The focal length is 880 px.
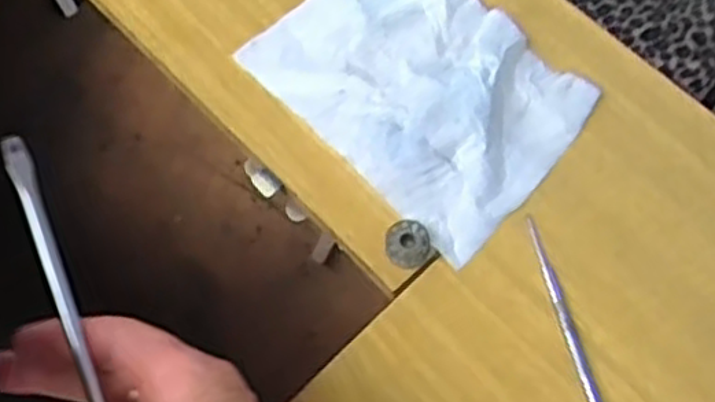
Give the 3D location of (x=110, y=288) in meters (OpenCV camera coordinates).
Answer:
(-0.177, 0.063, 0.625)

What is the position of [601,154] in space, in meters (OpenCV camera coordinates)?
(0.118, -0.022, 0.431)

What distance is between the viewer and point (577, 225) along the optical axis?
1.380ft

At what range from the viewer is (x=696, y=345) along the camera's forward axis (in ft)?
1.302

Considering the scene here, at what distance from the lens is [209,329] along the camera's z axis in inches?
24.31

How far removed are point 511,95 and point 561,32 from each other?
47 millimetres

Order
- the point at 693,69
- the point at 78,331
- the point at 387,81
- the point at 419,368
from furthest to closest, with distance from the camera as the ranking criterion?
the point at 693,69, the point at 387,81, the point at 419,368, the point at 78,331

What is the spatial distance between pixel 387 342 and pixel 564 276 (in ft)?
0.288

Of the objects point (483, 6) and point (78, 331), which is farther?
point (483, 6)

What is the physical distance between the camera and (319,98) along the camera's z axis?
444 millimetres

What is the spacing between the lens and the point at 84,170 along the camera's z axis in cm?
64.4

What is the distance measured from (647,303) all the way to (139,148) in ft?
1.286

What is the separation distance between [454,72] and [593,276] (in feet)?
0.389

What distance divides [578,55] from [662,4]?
1.242 feet

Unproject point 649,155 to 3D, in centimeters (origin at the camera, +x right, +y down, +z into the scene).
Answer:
(14.1, -2.2, 43.0)

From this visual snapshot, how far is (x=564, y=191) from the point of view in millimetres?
426

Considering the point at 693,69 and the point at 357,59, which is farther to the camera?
the point at 693,69

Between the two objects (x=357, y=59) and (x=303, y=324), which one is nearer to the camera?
(x=357, y=59)

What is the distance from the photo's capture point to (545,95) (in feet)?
1.445

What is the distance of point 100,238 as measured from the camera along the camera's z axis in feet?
2.071

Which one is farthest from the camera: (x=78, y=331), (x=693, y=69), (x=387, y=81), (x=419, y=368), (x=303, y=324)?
(x=693, y=69)

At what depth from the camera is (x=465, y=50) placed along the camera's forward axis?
0.444m

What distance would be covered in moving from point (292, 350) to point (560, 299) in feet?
0.813
